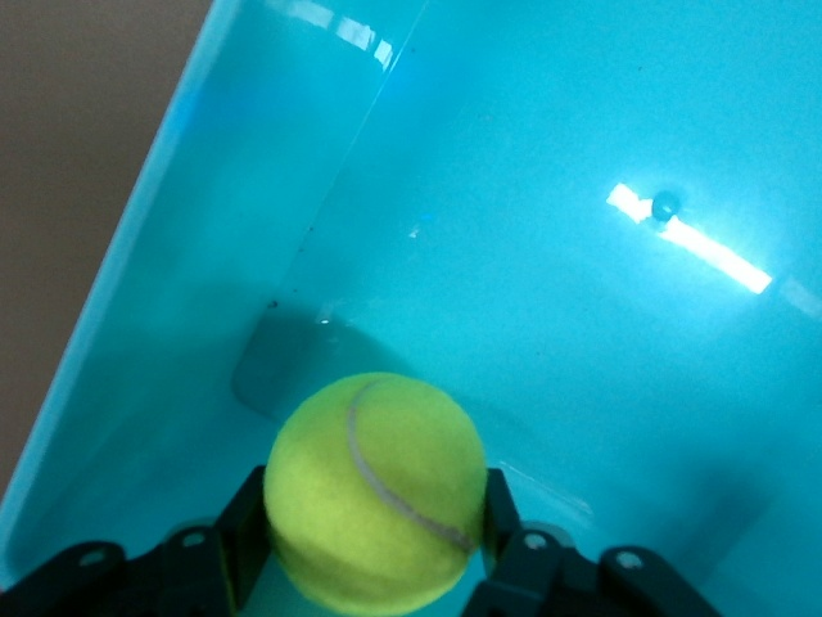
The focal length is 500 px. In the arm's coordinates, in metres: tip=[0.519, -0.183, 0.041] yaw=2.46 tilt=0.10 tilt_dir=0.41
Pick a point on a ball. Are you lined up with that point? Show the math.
Ball: pixel (376, 505)
Where the gripper would land: (381, 491)
Error right in the picture ≈ 0.005 m
Error up in the picture ≈ 0.026 m (measured in the arm's xy plane; from this camera angle, the point appears below the landing spot)
Picture right, in the arm's axes = (cos(yaw), sin(yaw)) = (cos(2.46), sin(2.46)) = (-0.777, 0.630)
Picture up, in the arm's axes = (-sin(yaw), cos(yaw)) = (-0.630, -0.777)
Move = error right · picture right + error up · picture up = 0.005 · (-0.777, 0.630) + 0.026 · (-0.630, -0.777) = (-0.020, -0.017) m
Goal = tip + move = (0.519, -0.183) + (-0.020, -0.017) = (0.499, -0.200) m
Distance to move = √((-0.020)² + (-0.017)²) = 0.026 m
Lined up (within 0.02 m)? 0.026 ≥ 0.02, so no
